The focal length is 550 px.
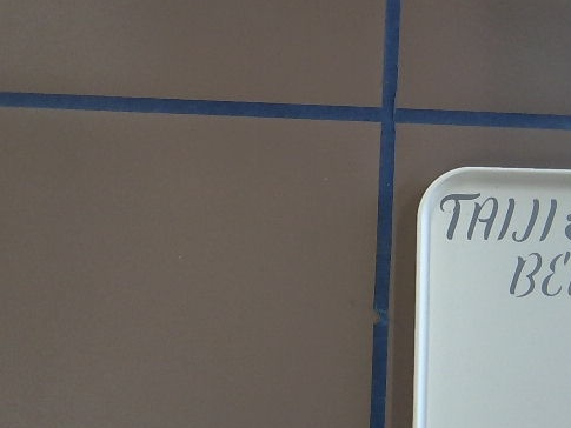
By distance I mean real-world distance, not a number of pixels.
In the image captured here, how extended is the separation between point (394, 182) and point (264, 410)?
0.578ft

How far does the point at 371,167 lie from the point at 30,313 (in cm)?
24.9

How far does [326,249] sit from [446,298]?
86 mm

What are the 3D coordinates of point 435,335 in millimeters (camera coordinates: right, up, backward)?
(100, -81, -364)

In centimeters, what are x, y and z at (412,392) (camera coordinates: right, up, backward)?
(8.5, -11.9, -36.8)

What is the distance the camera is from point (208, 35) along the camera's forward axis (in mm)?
368

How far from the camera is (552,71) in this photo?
0.363 meters

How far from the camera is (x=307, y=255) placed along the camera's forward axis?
1.209 ft

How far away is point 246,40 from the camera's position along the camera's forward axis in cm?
36.8

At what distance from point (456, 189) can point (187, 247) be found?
0.184 m

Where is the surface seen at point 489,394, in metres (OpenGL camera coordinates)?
(0.135, -0.120, -0.363)

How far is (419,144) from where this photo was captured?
1.200 feet

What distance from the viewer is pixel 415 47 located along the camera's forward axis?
365 mm

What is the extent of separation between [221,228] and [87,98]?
0.126 m

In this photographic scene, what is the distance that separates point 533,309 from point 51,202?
0.331 m

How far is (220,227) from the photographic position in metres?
0.370

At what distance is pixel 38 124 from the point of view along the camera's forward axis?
0.372m

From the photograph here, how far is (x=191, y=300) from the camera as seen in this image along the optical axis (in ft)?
1.216
